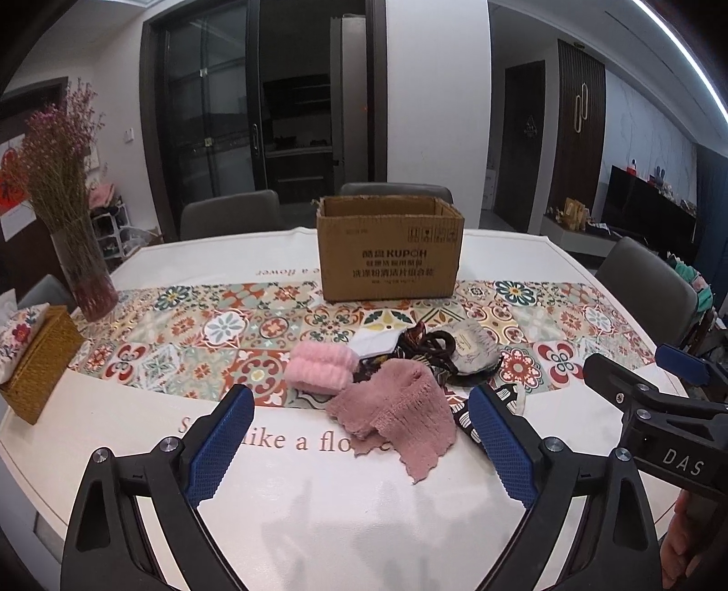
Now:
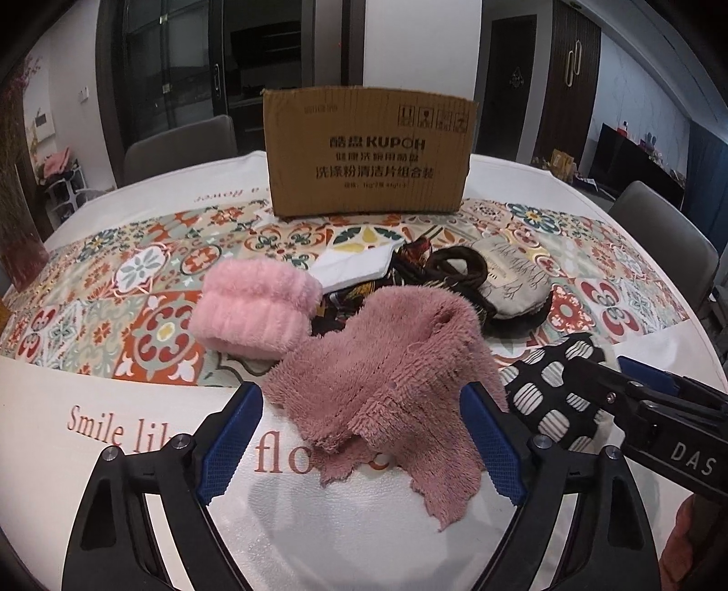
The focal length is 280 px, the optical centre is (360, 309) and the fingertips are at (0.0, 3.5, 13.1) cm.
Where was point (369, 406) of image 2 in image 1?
[379, 415]
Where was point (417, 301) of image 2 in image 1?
[406, 367]
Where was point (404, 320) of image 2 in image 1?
[399, 376]
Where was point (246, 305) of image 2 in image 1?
[321, 366]
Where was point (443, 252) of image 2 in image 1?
[430, 334]
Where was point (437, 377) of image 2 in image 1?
[411, 403]
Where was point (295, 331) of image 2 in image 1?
[345, 380]
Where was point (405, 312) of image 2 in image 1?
[400, 372]
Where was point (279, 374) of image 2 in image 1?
[336, 401]
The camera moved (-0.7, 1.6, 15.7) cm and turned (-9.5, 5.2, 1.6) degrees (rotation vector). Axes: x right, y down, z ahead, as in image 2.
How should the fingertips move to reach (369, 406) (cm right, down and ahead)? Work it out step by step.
In image 1: (379, 415)
Lens distortion: too large to triangulate
Estimated depth ≈ 11.7 cm
Right of the camera = (x - centre x) · depth / focal length = (369 - 360) · 11.7 / 280 = 0.4 cm
Down from the camera = (y - centre y) · depth / focal length = (406 - 309) · 11.7 / 280 = 4.1 cm
From the fingertips = (right, down, depth) - fingertips = (0.4, 4.1, 11.7) - (0.0, 3.5, 13.1) = (0.4, 0.6, -1.4) cm
Is that point where the fingertips would close? yes
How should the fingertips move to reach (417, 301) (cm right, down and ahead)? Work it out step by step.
In image 1: (406, 367)
Lens distortion: small
Corrected for the turn = (406, 367) rotated by (9.5, -5.2, -1.6) degrees = (380, 318)
Shift in x = 380 - 417 = -37 px
Pixels from centre = 380 - 360 = 20 px
Depth = (focal length · move right - pixels from centre · move ahead) / shift = (280 · (-0.7) - 20 · 15.7) / (-37) = (-196 - 314) / (-37) = -510 / (-37) = 13.8 cm
Right of the camera = (x - centre x) · depth / focal length = (417 - 360) · 13.8 / 280 = 2.8 cm
Down from the camera = (y - centre y) · depth / focal length = (301 - 309) · 13.8 / 280 = -0.4 cm
From the fingertips = (right, down, depth) - fingertips = (2.8, -0.4, 13.8) - (0.0, 3.5, 13.1) = (2.8, -3.9, 0.7) cm
Is that point where the fingertips would close? no
